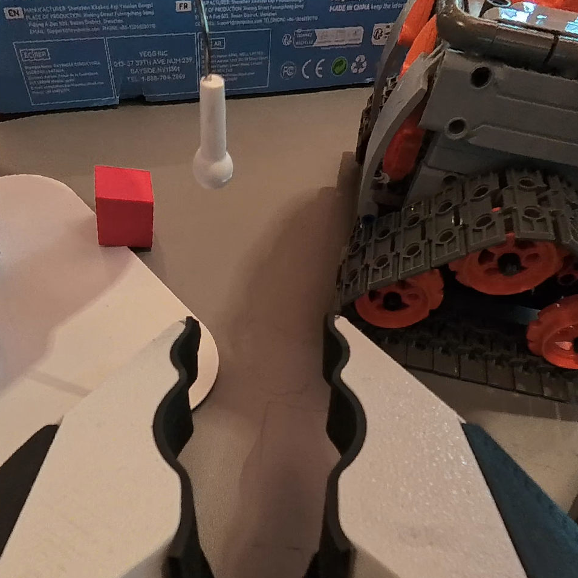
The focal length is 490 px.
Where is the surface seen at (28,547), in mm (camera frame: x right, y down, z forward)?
(-37, 37, 62)

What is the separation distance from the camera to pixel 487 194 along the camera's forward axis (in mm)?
179

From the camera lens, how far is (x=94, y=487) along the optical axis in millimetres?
73

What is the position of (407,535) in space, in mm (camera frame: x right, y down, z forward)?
(17, 37, 67)

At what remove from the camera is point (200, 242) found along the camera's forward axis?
0.819 feet

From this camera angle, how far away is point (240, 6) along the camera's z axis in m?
0.307

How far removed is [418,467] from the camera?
8.0 centimetres

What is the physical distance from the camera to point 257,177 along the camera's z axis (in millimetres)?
290

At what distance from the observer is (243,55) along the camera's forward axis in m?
0.324

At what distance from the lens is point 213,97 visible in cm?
11.5

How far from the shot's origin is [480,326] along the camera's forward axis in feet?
0.749
